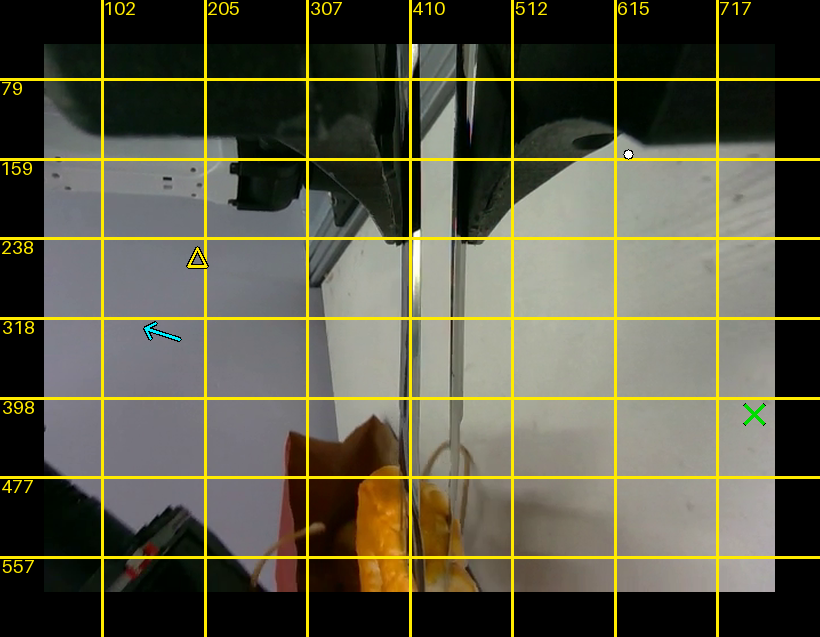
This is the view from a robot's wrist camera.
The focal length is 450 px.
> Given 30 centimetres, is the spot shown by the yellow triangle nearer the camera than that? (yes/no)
no
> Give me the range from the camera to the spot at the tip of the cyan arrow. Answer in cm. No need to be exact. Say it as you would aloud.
sixty-eight centimetres
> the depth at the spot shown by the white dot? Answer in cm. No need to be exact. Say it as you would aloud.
twenty-two centimetres
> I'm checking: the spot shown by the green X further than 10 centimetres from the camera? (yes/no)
yes
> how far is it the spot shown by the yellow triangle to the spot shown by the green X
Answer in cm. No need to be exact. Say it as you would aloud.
seventy-five centimetres
